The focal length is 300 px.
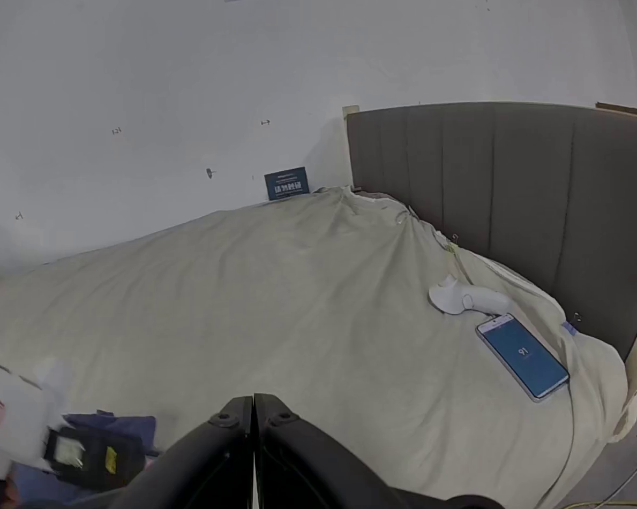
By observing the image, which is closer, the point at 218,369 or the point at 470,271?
the point at 218,369

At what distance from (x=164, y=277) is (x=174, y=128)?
0.71m

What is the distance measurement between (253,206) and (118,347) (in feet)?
2.65

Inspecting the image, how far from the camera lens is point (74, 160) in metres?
0.97

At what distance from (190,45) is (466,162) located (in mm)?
1095

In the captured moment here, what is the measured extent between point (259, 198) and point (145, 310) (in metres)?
0.80

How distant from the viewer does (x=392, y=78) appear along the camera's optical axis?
1232 millimetres

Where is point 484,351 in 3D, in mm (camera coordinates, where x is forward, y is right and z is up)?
(375, 234, -128)

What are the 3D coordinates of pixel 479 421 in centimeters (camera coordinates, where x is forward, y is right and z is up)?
(28.5, 19.1, -18.2)

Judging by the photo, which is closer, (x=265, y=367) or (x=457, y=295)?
(x=265, y=367)

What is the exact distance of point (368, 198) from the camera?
0.94 m

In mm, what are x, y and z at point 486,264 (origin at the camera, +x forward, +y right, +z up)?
(505, 306, -15)

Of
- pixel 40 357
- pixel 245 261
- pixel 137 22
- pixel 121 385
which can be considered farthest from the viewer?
pixel 137 22

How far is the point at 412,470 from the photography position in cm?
25.0

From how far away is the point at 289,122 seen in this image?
119.1 centimetres

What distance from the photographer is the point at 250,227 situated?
946 mm

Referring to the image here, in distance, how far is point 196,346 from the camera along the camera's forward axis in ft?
1.49

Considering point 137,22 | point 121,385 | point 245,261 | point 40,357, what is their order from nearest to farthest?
point 121,385 < point 40,357 < point 245,261 < point 137,22

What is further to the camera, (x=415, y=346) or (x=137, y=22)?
(x=137, y=22)

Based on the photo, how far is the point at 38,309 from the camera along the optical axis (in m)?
0.60

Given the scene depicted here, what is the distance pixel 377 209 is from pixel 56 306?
3.104ft

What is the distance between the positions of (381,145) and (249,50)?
68.0cm

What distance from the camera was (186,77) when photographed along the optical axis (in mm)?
1003
